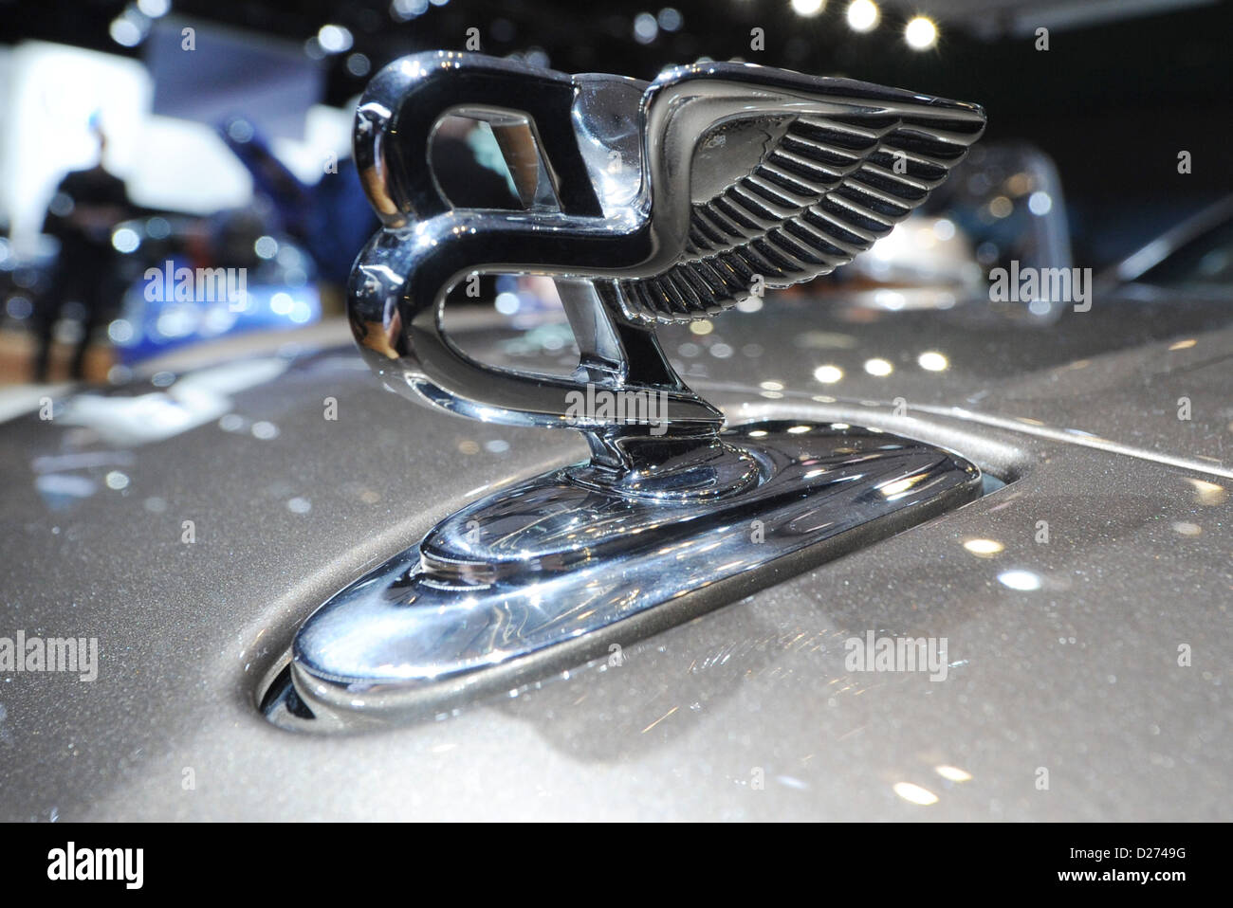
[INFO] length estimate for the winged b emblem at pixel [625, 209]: 8.4 centimeters
